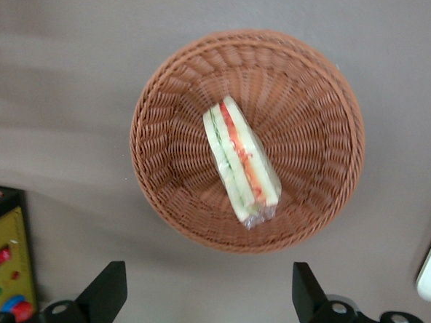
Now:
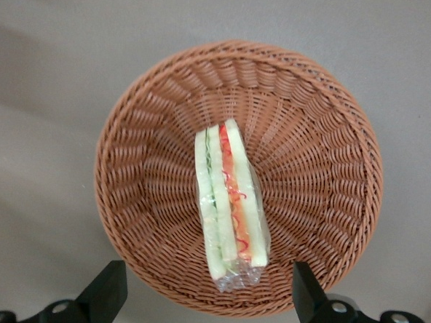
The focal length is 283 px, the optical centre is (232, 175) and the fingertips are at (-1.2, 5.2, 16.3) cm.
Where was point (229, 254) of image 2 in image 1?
[248, 200]
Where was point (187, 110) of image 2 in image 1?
[191, 97]
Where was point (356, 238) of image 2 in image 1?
[350, 169]
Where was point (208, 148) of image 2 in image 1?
[215, 124]
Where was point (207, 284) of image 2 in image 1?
[240, 232]
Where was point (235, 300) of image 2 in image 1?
[266, 239]
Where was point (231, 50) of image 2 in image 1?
[213, 42]
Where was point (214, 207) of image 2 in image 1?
[230, 169]
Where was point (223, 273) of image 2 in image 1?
[247, 215]
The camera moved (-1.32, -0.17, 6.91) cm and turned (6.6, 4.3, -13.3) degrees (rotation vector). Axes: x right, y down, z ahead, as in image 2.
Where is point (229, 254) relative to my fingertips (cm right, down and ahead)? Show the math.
Same point in image 1: (248, 200)
Lens distortion: small
Corrected for the turn = (248, 200) rotated by (-6.6, -4.3, 13.3) degrees = (217, 234)
Parallax in y = 234 - 254 = -20 px
Pixels from centre = 234 - 175 = 59 px
Depth = (focal length × move down - pixels from centre × move ahead) / parallax = (283 × (-0.17) - 59 × 6.91) / (-20) = (-48.11 - 407.69) / (-20) = -455.8 / (-20) = 22.8 cm
Right of the camera = (x - centre x) × depth / focal length = (229 - 232) × 22.8 / 283 = -0.2 cm
Down from the camera = (y - centre y) × depth / focal length = (254 - 175) × 22.8 / 283 = 6.4 cm
From the fingertips = (right, down, depth) - fingertips = (-0.2, 6.4, 22.8) - (-1.2, 5.2, 16.3) = (1.0, 1.2, 6.5) cm
Between the fingers? no
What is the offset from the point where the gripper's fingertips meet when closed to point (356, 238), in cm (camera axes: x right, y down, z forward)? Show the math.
Same point in image 1: (350, 169)
Lens distortion: small
Corrected for the turn = (350, 169) rotated by (-6.6, -4.3, 13.3) degrees = (321, 226)
Parallax in x = 321 - 356 = -35 px
Pixels from centre = 321 - 232 = 89 px
Depth = (focal length × move right - pixels from centre × move ahead) / parallax = (283 × (-1.32) - 89 × 6.91) / (-35) = (-373.56 - 614.99) / (-35) = -988.55 / (-35) = 28.2 cm
Right of the camera = (x - centre x) × depth / focal length = (356 - 232) × 28.2 / 283 = 12.4 cm
Down from the camera = (y - centre y) × depth / focal length = (238 - 175) × 28.2 / 283 = 6.3 cm
From the fingertips = (right, down, depth) - fingertips = (12.4, 6.3, 28.2) - (-1.2, 5.2, 16.3) = (13.6, 1.1, 11.9) cm
Between the fingers? no
